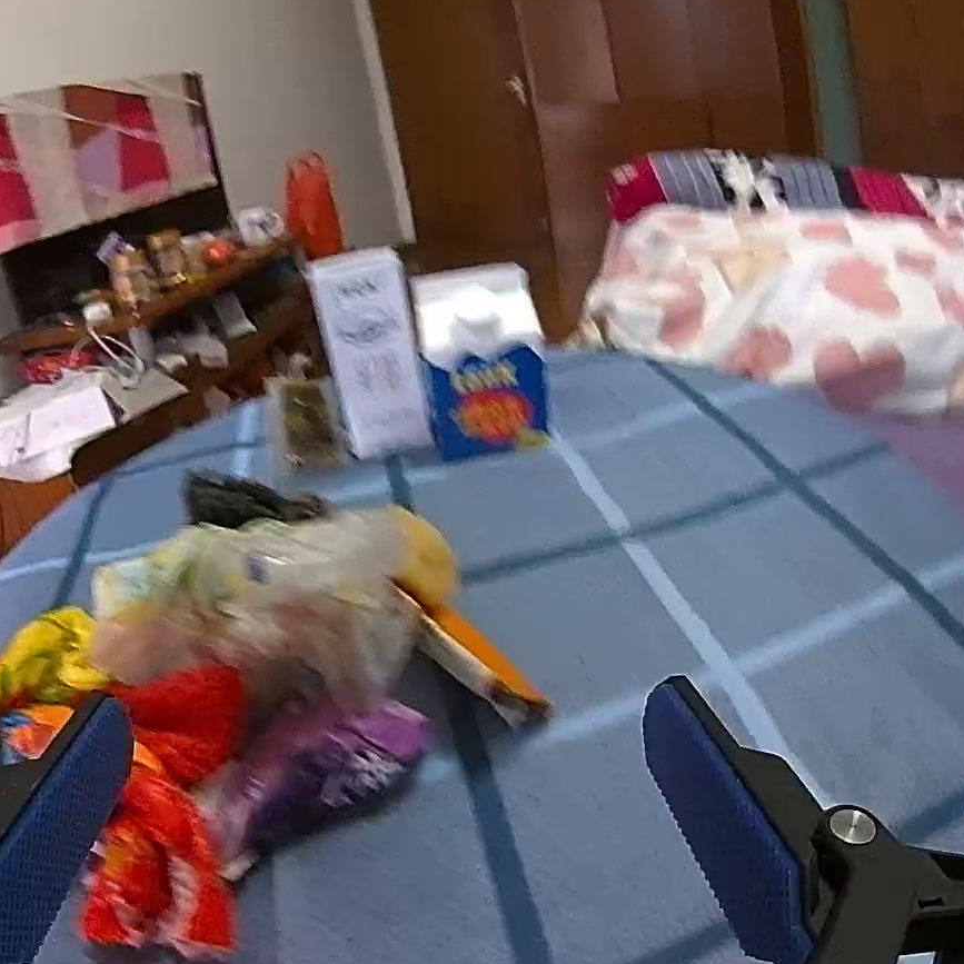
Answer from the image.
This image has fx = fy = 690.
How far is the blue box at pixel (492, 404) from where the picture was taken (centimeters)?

About 42.0 cm.

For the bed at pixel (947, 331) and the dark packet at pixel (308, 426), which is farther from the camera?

Probably the bed.

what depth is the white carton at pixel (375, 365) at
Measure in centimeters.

Approximately 43.0 cm.

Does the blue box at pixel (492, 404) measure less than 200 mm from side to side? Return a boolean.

True

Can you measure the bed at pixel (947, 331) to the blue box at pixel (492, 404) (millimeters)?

Around 624 mm, point to point.

